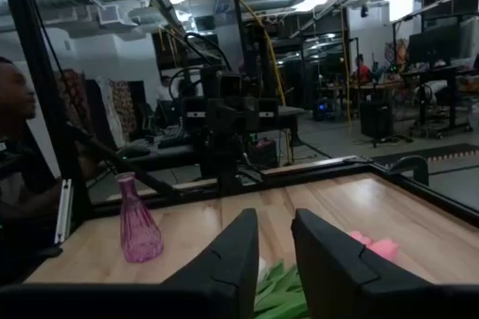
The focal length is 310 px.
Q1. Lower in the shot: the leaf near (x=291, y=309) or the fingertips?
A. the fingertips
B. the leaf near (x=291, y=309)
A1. B

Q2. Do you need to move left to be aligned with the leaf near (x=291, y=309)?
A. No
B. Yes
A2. A

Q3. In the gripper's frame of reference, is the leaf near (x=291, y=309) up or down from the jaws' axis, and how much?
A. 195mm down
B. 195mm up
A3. A

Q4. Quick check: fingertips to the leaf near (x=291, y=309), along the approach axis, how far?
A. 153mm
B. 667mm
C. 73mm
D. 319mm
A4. A

